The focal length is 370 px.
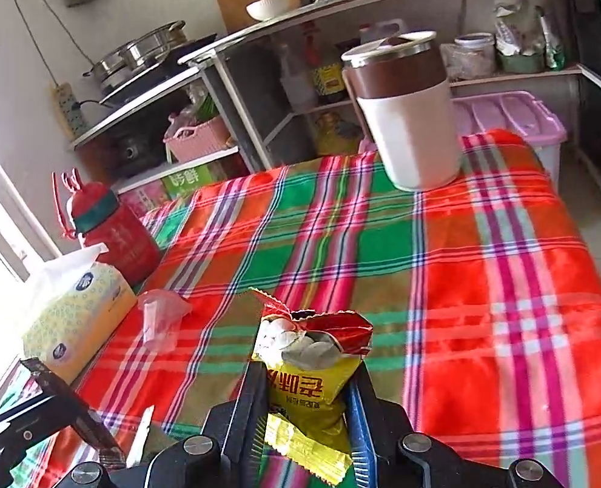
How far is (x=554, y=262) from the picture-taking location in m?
0.205

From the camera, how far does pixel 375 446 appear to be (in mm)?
74

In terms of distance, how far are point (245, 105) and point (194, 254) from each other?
0.732m

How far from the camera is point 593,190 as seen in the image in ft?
3.044

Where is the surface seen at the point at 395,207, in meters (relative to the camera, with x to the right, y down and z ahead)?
(0.085, -0.033, 0.327)

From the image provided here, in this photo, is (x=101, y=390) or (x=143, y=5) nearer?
(x=101, y=390)

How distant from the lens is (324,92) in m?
1.164

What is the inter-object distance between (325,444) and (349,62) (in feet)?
0.955

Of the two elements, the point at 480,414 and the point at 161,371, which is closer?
the point at 480,414

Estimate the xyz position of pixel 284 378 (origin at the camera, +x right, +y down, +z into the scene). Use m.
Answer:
(-0.005, 0.039, 0.105)

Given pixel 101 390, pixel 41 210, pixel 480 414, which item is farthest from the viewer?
pixel 41 210

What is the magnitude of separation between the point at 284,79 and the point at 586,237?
1038 mm

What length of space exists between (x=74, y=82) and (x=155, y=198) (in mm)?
620

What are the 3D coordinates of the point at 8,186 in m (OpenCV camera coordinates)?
(-1.027, -0.234, 1.013)

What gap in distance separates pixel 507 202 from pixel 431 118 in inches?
3.67

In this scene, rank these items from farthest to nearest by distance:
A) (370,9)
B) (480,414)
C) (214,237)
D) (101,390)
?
(370,9), (214,237), (101,390), (480,414)

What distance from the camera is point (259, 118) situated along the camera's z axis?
1.060 m

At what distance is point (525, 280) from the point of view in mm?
204

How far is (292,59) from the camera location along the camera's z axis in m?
1.116

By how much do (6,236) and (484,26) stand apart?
1785 millimetres

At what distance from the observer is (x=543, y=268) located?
20.6 centimetres

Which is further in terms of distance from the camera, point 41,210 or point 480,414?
point 41,210

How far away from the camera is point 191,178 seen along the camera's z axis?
122.6 centimetres
